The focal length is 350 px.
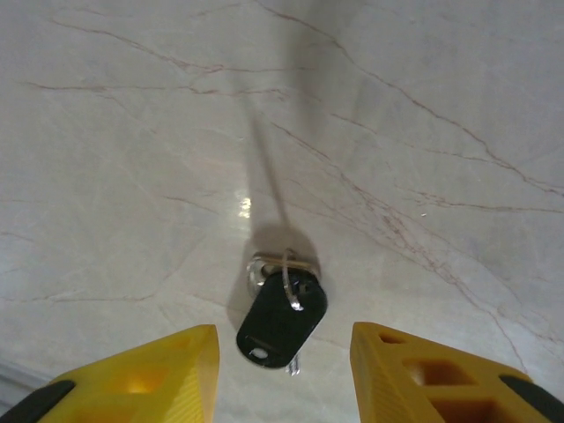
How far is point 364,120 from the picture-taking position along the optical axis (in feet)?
0.27

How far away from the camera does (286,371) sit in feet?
0.44

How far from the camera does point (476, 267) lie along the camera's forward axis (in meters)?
0.09

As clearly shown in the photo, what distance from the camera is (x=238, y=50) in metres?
0.08

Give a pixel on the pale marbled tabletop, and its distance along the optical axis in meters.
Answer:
(132, 132), 0.101 meters

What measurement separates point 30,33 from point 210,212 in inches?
2.75

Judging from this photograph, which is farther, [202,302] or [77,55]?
[202,302]

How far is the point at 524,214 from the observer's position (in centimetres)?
8.4

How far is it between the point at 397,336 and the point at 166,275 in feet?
0.27

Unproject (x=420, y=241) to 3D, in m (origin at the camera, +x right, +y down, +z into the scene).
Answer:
(0.039, 0.008, 0.094)

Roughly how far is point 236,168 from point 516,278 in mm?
82

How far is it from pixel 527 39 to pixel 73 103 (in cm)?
11.5

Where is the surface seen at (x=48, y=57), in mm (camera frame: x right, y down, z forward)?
(-65, -44, 97)

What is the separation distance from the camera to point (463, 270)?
9.5cm

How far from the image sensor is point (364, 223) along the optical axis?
9.6 centimetres

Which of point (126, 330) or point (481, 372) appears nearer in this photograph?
point (481, 372)

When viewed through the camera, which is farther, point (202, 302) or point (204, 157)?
point (202, 302)

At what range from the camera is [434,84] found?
0.250 ft
